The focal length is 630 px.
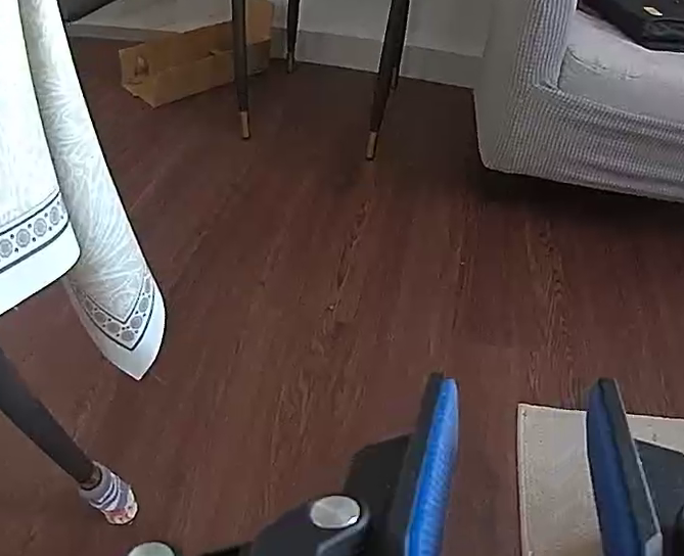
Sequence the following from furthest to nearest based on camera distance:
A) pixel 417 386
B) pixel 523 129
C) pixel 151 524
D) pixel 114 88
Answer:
pixel 114 88 > pixel 523 129 > pixel 417 386 > pixel 151 524

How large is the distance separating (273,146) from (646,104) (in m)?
0.80

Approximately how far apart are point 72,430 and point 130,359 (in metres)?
0.39

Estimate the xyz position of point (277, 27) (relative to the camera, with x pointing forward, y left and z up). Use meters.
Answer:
(1.686, 0.211, 0.695)

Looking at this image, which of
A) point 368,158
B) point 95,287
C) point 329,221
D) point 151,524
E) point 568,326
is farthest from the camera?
point 368,158

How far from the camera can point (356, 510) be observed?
9.0cm

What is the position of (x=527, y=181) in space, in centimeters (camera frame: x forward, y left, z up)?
(133.4, -40.5, 21.4)

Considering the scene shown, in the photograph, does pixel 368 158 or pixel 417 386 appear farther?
pixel 368 158

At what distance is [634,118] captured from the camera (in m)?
1.00

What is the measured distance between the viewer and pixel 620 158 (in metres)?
1.06

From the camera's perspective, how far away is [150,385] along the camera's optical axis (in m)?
0.88

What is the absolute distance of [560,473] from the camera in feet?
2.56

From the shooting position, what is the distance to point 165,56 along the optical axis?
1.62 meters

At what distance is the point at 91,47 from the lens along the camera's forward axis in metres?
1.83

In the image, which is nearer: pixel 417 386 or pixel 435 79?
pixel 417 386

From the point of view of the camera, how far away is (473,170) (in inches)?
53.30

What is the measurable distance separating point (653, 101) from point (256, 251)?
0.75 metres

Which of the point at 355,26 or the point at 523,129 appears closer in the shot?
the point at 523,129

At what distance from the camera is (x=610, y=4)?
3.742ft

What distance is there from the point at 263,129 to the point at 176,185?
0.29m

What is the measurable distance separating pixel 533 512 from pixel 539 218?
2.200 ft

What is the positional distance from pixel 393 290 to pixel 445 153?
0.48 m

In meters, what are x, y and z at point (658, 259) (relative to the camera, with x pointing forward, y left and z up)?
(1.144, -0.630, 0.034)
